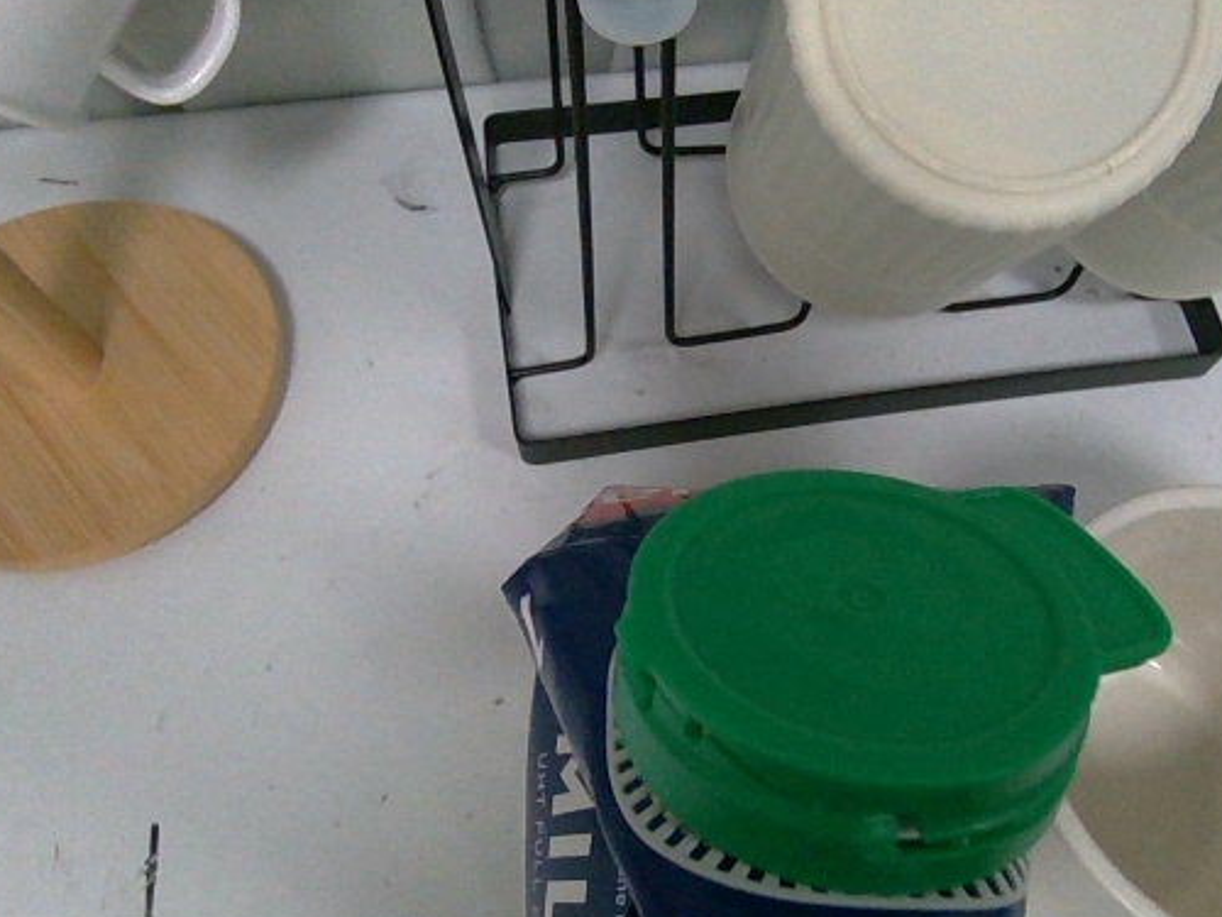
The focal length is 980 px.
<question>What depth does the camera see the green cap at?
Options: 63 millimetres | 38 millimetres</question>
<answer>63 millimetres</answer>
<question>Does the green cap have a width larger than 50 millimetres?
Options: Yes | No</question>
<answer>No</answer>
